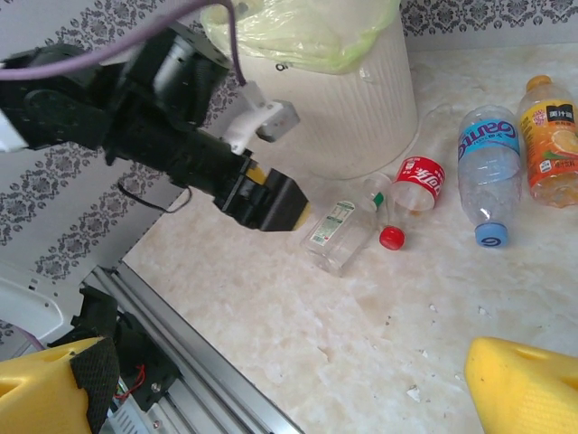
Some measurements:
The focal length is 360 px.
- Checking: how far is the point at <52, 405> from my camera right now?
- 0.070 m
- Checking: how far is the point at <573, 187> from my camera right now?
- 0.384 m
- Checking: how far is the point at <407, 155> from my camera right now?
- 0.576 m
